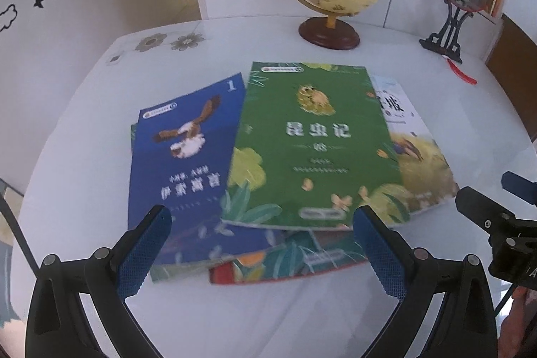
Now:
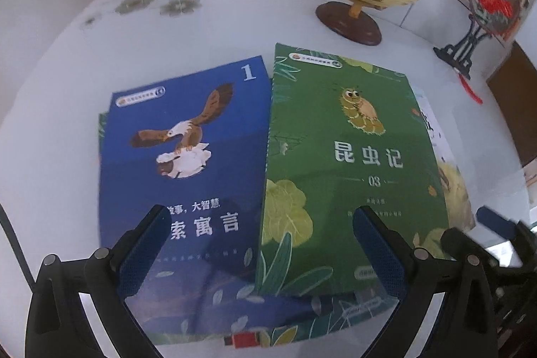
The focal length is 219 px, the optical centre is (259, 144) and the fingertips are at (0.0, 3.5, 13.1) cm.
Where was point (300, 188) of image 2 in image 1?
[258, 153]
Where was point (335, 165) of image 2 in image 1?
[286, 137]
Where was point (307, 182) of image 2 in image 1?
[263, 149]
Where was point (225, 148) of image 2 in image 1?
[214, 135]
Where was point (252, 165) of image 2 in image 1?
[230, 144]
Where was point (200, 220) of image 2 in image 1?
[195, 181]
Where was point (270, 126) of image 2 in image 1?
[241, 117]
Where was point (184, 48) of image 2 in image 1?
[191, 74]
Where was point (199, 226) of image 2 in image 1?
[194, 184]
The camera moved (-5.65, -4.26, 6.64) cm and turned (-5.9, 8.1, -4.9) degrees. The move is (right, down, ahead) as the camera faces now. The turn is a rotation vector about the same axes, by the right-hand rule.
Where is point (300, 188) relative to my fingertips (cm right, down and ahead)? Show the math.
Match in image 1: (258, 153)
Lens distortion: small
With the camera's turn undone = (258, 153) rotated by (5.9, -8.1, 4.9) degrees = (227, 129)
Shift in x = 227 - 300 = -73 px
Pixels from centre = 227 - 259 = -32 px
Depth = (focal length * move right - pixels from centre * move ahead) / shift = (219 * (-5.65) - (-32) * 6.64) / (-73) = (-1237.35 - (-212.48)) / (-73) = -1024.87 / (-73) = 14.0 cm
Right of the camera ≈ 2.7 cm
Down from the camera ≈ 3.0 cm
From the fingertips = (right, down, depth) - fingertips = (2.7, 3.0, 14.0) - (0.0, 3.5, 13.1) = (2.7, -0.5, 0.9) cm
Between the fingers? maybe
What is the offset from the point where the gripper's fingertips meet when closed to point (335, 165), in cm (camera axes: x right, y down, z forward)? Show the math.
Match in image 1: (286, 137)
Lens distortion: small
With the camera's turn undone = (286, 137) rotated by (5.9, -8.1, 4.9) degrees = (256, 115)
Shift in x = 256 - 335 = -79 px
Pixels from centre = 256 - 259 = -3 px
Depth = (focal length * move right - pixels from centre * move ahead) / shift = (219 * (-5.65) - (-3) * 6.64) / (-79) = (-1237.35 - (-19.92)) / (-79) = -1217.43 / (-79) = 15.4 cm
Right of the camera ≈ 5.5 cm
Down from the camera ≈ 1.5 cm
From the fingertips = (right, down, depth) - fingertips = (5.5, 1.5, 15.4) - (0.0, 3.5, 13.1) = (5.5, -2.0, 2.3) cm
Between the fingers? no
